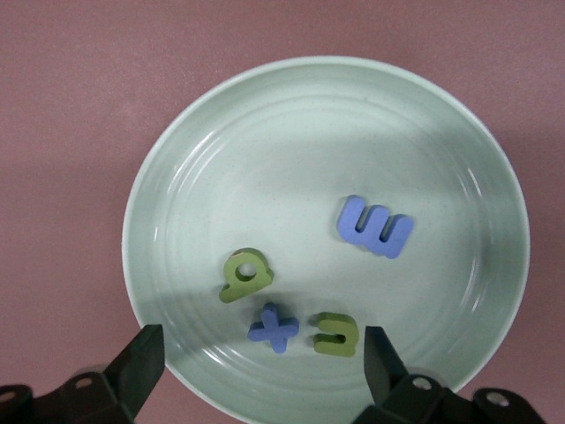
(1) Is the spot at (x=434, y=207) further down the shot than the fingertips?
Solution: No.
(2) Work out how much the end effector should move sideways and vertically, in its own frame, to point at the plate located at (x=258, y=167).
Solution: 0.2 inches to the left, 3.4 inches up.
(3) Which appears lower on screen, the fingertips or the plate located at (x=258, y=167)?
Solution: The fingertips.
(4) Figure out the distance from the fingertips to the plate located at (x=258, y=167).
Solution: 3.5 inches.
